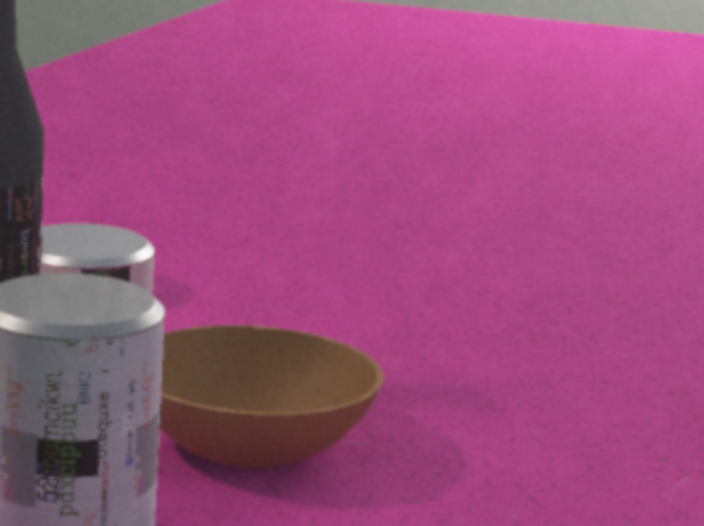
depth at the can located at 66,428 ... 63.7 centimeters.
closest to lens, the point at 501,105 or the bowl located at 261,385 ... The bowl located at 261,385.
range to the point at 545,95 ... 178.6 centimeters.
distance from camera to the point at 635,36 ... 224.6 centimeters.
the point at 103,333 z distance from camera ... 63.2 centimeters.
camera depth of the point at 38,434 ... 63.7 centimeters.
